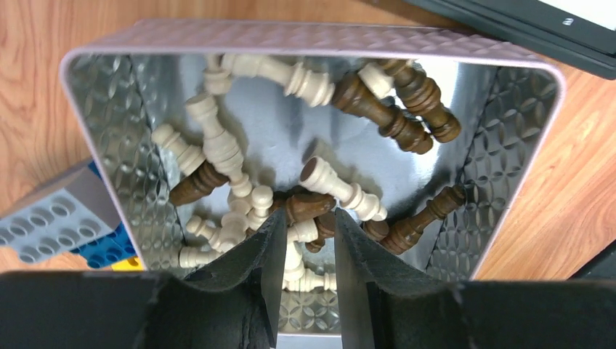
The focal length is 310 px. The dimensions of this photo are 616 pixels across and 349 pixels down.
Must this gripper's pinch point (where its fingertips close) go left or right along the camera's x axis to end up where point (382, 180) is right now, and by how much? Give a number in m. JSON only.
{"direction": "right", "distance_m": 0.041}

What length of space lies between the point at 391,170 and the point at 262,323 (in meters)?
0.13

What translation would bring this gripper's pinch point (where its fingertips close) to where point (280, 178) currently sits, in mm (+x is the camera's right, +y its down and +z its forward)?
(-18, -17, 34)

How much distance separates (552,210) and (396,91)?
0.472ft

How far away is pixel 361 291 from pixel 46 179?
0.709ft

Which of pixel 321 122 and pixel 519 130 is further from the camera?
pixel 321 122

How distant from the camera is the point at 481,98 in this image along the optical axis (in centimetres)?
15.1

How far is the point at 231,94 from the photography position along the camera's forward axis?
6.06 inches

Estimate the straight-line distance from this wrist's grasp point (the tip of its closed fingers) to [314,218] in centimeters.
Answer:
4.1

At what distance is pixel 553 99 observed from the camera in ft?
0.35

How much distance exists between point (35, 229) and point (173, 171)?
0.239 ft

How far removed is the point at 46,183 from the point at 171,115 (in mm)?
93

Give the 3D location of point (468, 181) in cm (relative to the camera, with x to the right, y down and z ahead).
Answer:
(8.4, 0.2, 16.9)

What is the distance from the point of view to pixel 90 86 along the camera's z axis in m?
0.12

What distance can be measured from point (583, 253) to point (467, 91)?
6.54 inches

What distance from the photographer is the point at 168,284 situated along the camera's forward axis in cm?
3.4

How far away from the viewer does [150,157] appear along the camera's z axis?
0.543 feet

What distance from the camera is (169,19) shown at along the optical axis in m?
0.14

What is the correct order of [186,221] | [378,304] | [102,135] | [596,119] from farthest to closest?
[186,221], [596,119], [102,135], [378,304]

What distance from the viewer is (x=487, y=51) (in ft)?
0.34

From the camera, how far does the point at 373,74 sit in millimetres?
132

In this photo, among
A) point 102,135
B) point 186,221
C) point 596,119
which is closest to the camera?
point 102,135

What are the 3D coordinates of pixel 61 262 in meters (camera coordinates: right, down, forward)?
(-0.195, 0.065, 0.240)

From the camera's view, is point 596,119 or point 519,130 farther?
point 596,119

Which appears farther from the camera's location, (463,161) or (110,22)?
(463,161)

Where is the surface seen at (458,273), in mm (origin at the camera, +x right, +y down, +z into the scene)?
(83, 55, 178)

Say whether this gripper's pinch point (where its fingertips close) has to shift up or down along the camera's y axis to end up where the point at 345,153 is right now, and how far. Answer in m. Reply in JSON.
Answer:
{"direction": "up", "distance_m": 0.031}
